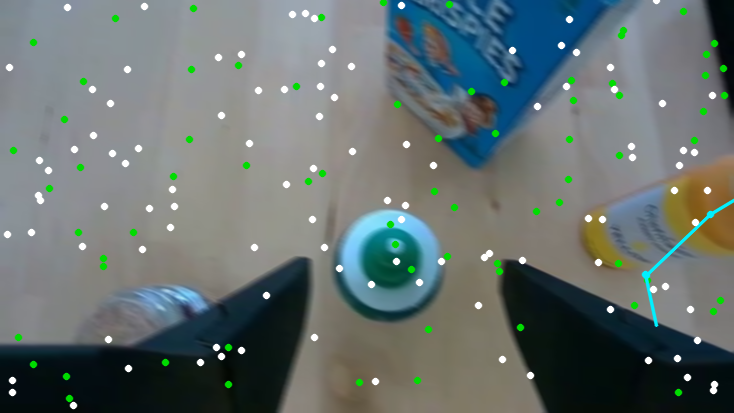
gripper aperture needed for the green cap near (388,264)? 1.5 cm.
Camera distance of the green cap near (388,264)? 9.3 cm.
